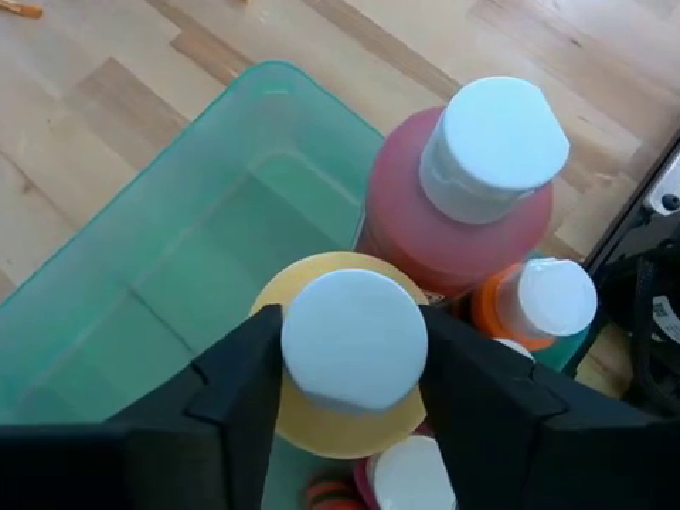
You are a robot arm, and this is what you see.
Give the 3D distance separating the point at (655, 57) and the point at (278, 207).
~10.4 inches
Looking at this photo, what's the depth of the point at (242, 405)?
~2.7 inches
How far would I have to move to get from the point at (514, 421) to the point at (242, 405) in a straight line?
~1.5 inches
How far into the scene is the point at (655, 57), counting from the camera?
~12.1 inches
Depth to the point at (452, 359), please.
~3.4 inches
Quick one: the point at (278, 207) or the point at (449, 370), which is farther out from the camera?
The point at (278, 207)
